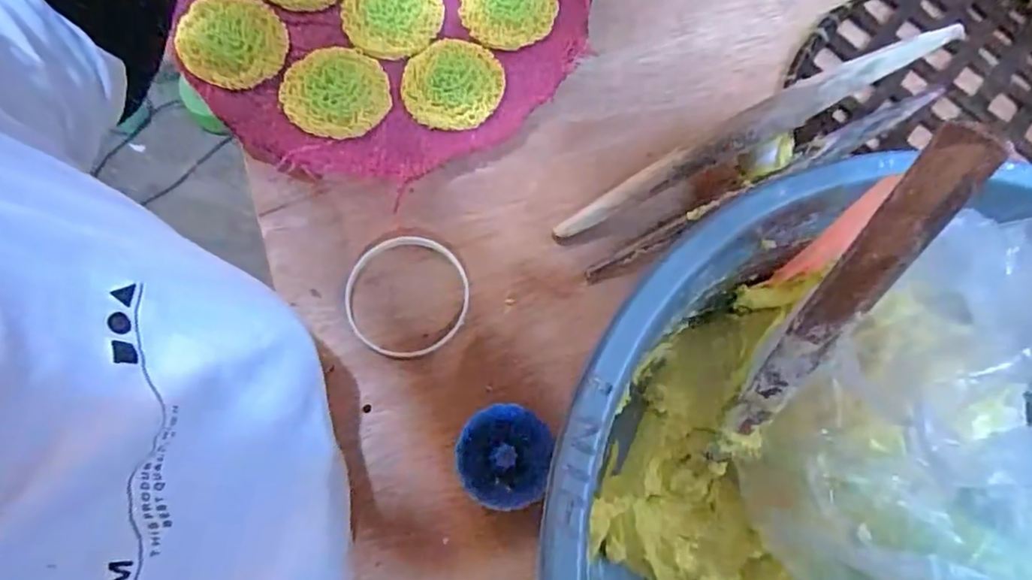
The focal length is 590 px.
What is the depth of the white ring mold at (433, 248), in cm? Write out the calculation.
Edges: (343, 297), (470, 297)
True size ≈ 9.3 cm
Size in pixels = 470 - 343 = 127 px
Depth = focal length × true size / size in pixels = 590 × 9.3 / 127 = 43.2 cm
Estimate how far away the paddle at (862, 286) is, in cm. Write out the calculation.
Edges: (993, 132), (720, 433)
True size ≈ 19.5 cm
Size in pixels = √((993 - 720)² + (433 - 132)²) = 406 px
Depth = focal length × true size / size in pixels = 590 × 19.5 / 406 = 28.3 cm
